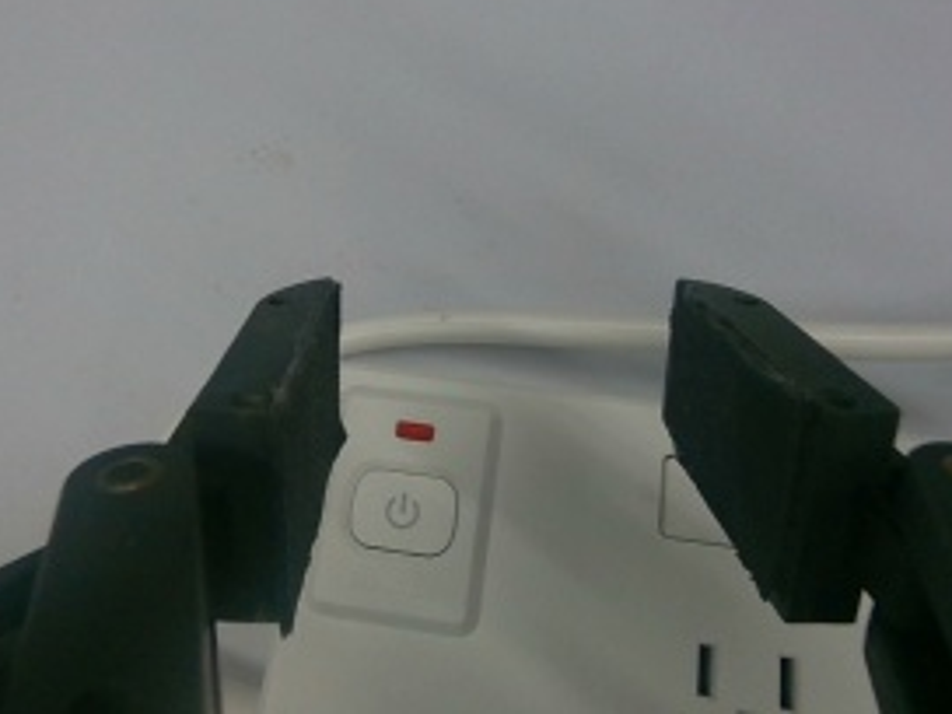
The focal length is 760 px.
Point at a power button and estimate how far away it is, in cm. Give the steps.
Pixel: (404, 519)
Endpoints: (356, 505), (453, 519)
Size in the image = sqrt((453 - 356)**2 + (519 - 505)**2) = 98 px
Actual size ~ 1.6 cm
Depth = focal length * actual size / size in the image = 760 * 1.6 / 98 = 12.4 cm
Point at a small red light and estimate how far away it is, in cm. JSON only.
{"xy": [418, 432], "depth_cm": 12.9}
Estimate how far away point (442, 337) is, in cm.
15.2
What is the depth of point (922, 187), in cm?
16.4
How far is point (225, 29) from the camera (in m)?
0.192
